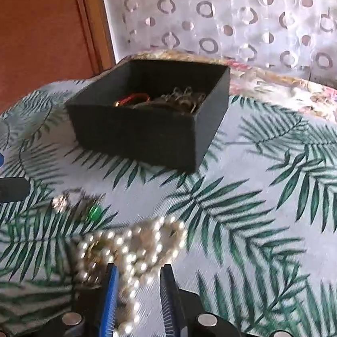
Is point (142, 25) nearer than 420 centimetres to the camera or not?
yes

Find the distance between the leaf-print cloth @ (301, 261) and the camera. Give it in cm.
14.1

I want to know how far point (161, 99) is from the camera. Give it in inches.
11.2

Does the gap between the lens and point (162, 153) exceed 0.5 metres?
no

